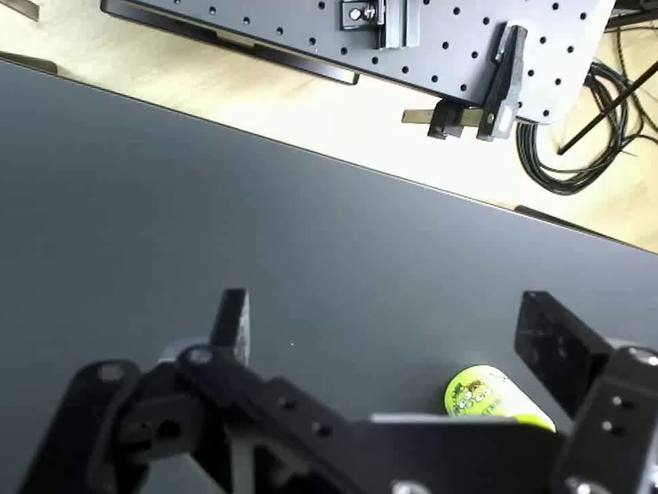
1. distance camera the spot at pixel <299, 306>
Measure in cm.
Around 56.5 centimetres
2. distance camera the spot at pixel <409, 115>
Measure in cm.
Around 66.4 centimetres
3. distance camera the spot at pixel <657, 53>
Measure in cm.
Around 139.7 centimetres
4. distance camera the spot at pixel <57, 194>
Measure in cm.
Around 48.6 centimetres
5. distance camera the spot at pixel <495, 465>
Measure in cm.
Around 8.7 centimetres
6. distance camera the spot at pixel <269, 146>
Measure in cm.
Around 51.1 centimetres
